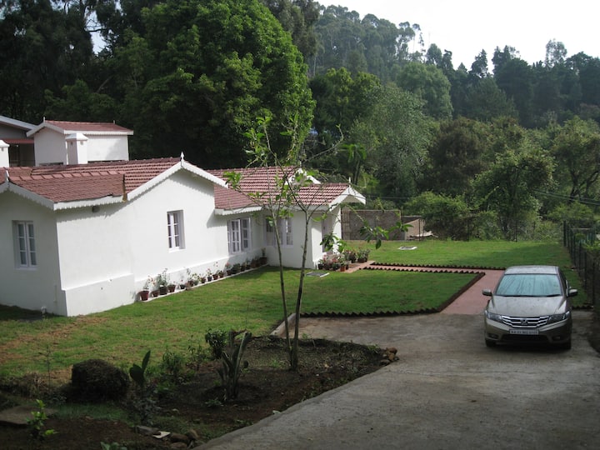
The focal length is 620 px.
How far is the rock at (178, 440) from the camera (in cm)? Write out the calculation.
Edges: (169, 437), (190, 441)
Physical size ≈ 26.5 cm
Size in the image = √((190 − 169)² + (441 − 437)²) = 21 px
Depth = focal length × physical size ÷ size in the image = 620 × 26.5 ÷ 21 = 782.4 cm
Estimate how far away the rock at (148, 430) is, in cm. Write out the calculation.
Edges: (135, 428), (158, 432)
Physical size ≈ 29.8 cm
Size in the image = √((158 − 135)² + (432 − 428)²) = 23 px
Depth = focal length × physical size ÷ size in the image = 620 × 29.8 ÷ 23 = 803.3 cm
